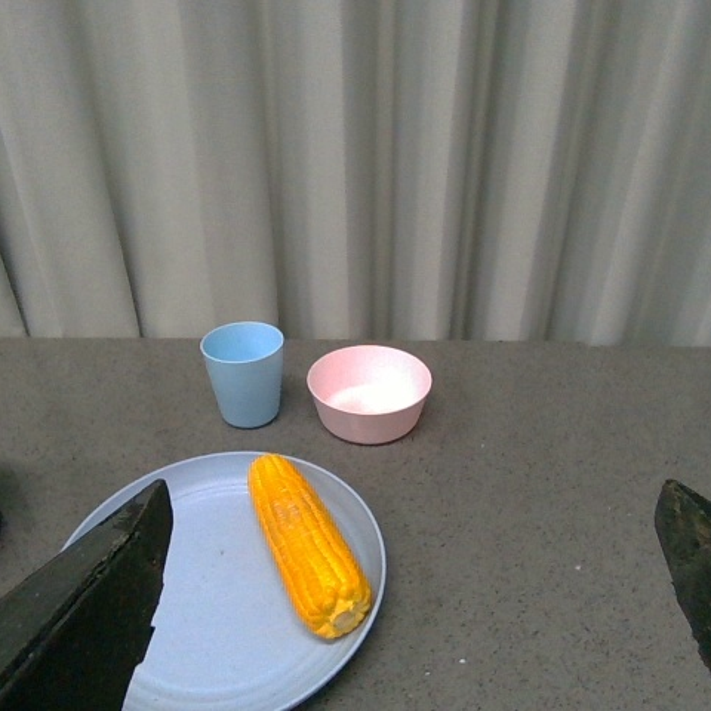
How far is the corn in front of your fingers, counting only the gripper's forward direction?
roughly 201 millimeters
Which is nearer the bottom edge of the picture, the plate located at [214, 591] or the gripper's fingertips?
the plate located at [214, 591]
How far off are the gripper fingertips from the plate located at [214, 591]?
roughly 353 millimeters
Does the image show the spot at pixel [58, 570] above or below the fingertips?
below
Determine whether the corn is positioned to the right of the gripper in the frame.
no
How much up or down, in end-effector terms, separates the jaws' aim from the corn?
down: 226 millimeters
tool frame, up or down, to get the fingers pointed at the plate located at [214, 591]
down
